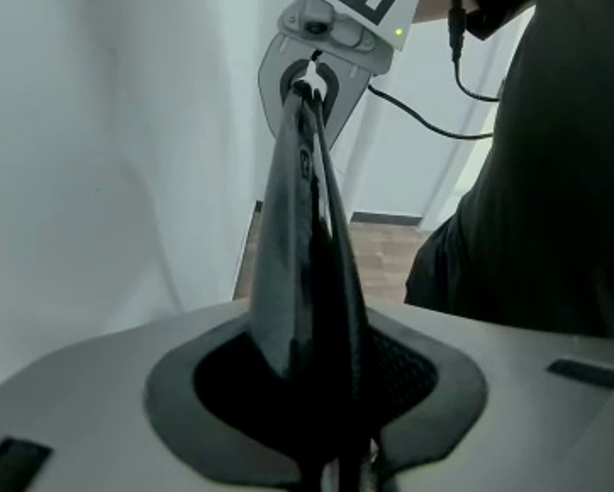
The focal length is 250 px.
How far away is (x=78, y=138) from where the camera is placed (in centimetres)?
16.4

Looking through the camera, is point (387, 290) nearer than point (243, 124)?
No

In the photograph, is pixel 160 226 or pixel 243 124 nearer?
pixel 160 226

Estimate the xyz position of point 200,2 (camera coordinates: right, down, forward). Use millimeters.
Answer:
(-183, -385, 276)

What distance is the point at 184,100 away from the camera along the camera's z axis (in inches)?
13.65

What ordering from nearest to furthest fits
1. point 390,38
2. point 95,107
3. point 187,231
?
point 390,38 → point 95,107 → point 187,231

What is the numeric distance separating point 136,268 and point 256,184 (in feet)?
3.592

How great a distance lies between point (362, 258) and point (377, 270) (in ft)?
0.343

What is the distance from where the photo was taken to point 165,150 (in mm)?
332

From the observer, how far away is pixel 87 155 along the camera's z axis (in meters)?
0.182

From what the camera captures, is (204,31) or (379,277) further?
(379,277)

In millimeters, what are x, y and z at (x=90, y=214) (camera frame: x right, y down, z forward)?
(-209, -18, 207)

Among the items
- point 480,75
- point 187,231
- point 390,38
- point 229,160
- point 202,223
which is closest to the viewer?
point 390,38

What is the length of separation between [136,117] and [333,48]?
9.35 inches

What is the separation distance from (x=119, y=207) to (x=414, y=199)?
59.22 inches

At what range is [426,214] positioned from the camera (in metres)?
1.528

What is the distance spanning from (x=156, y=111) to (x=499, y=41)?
4.643 ft

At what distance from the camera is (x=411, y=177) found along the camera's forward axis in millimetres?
1340

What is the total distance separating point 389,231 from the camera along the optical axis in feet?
5.172

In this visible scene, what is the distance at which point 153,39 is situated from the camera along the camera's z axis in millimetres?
212

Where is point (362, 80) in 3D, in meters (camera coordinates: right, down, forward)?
(0.050, -0.143, 0.190)

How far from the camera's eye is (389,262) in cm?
143.2

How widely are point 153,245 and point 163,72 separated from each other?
0.249m
